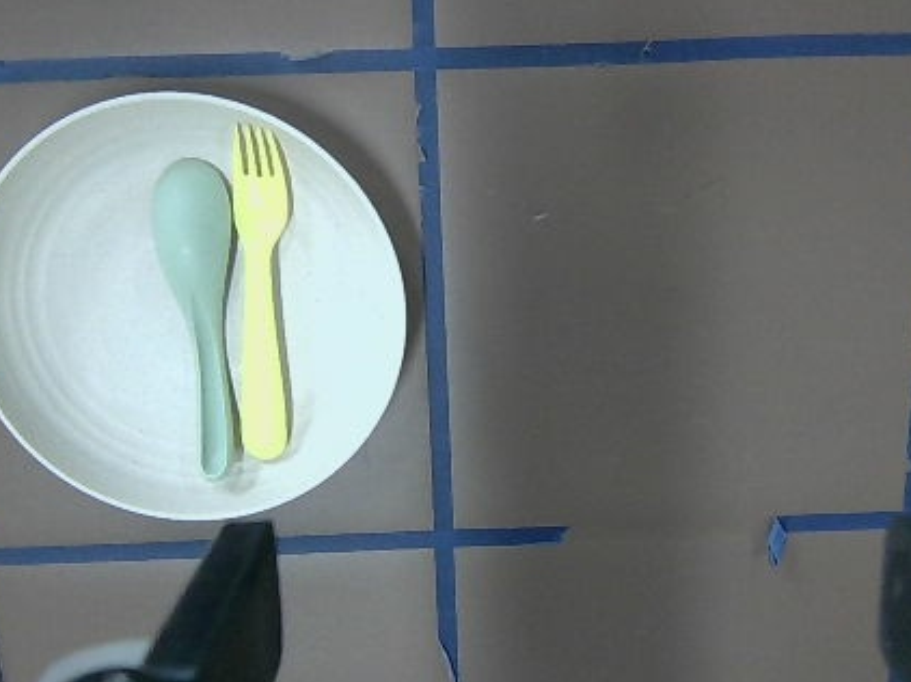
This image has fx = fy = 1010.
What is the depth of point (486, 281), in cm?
47.8
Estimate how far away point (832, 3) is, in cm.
44.9
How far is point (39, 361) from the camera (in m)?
0.477
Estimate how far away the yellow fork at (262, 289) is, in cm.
47.4
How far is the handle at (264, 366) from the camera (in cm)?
48.2
